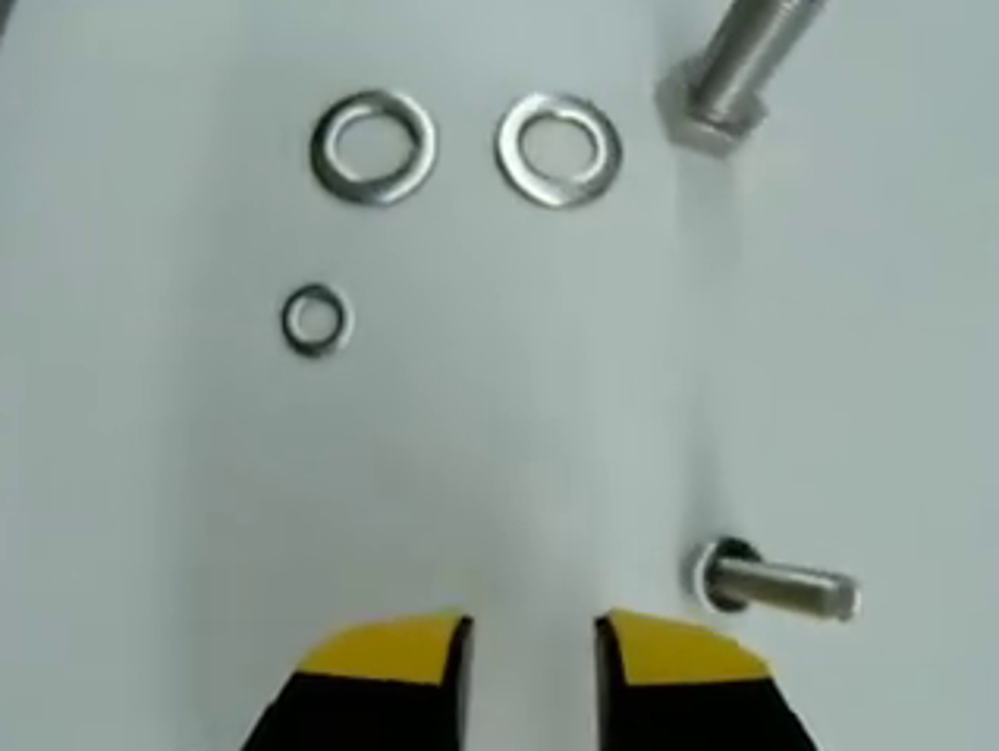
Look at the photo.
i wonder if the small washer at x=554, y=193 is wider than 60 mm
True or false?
False.
